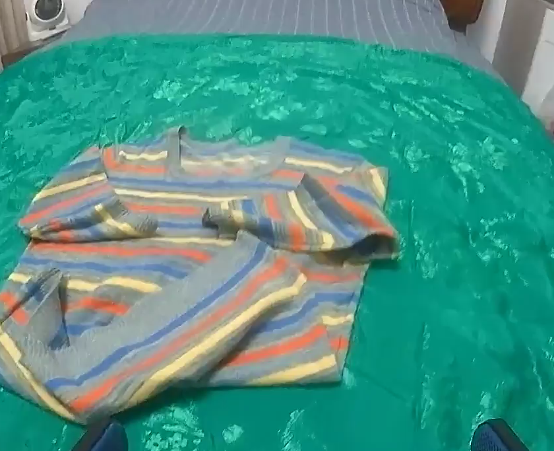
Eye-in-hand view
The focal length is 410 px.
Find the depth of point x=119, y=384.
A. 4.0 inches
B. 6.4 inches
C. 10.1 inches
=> C.
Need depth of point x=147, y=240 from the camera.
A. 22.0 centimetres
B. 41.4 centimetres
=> B.
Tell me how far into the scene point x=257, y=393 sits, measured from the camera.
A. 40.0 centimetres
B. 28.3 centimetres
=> B.
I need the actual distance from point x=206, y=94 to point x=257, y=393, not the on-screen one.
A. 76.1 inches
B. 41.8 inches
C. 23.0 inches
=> C.
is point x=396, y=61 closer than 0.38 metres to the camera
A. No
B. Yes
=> A.
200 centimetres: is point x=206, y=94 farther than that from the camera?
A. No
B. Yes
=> A.
